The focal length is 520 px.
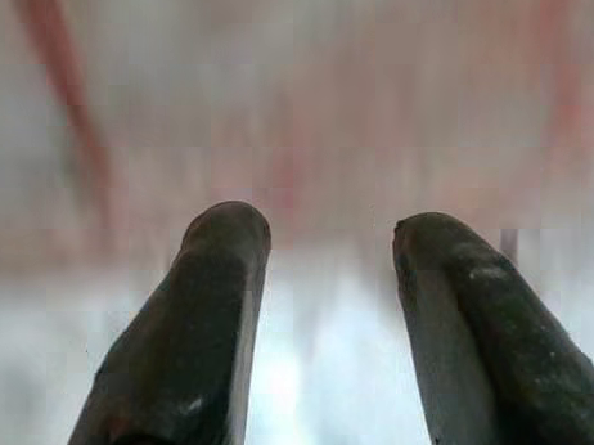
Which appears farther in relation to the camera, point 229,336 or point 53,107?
point 53,107

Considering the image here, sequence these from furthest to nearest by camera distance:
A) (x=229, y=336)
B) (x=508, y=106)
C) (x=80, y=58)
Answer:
(x=508, y=106), (x=80, y=58), (x=229, y=336)

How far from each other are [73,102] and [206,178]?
0.108m

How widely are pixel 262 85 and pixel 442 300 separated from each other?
0.642 feet

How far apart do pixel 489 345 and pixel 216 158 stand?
26.2cm

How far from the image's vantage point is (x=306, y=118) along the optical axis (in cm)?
28.5

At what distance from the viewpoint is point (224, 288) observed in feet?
0.215

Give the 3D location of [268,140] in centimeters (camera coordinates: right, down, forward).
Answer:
(-1.7, -4.8, 30.0)

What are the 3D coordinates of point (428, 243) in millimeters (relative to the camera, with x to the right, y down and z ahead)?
(21, 3, 83)

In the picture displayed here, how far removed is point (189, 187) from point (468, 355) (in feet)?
0.952

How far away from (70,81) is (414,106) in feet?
0.593

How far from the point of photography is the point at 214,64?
8.96 inches

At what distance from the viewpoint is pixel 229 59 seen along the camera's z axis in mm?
227

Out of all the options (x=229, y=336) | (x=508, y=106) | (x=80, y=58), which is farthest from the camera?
(x=508, y=106)

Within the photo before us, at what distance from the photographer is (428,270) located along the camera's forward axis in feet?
0.261

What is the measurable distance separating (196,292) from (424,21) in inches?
7.91

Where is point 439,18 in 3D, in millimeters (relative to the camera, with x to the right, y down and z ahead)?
(63, -90, 226)

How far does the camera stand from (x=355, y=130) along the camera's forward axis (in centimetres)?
30.8

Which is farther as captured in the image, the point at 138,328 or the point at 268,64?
the point at 268,64

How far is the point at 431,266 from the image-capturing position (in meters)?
0.079

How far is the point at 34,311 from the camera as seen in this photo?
31.82 inches

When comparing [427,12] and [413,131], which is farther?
[413,131]

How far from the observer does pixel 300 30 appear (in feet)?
0.711
